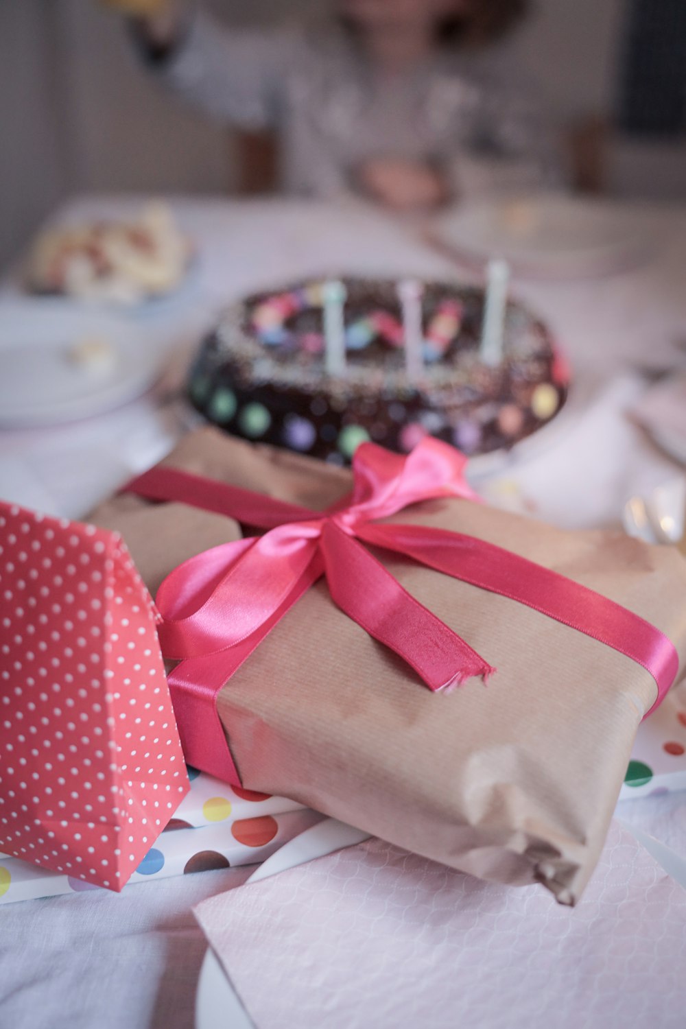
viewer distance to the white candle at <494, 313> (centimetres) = 84.0
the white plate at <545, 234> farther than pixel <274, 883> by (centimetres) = 53.4
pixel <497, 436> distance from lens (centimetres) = 80.0
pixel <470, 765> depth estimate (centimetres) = 55.6
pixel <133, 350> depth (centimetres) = 94.0
